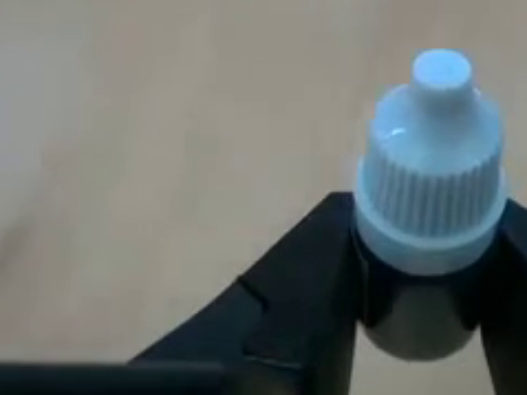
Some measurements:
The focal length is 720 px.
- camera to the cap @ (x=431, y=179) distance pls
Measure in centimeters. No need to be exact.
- 7 cm
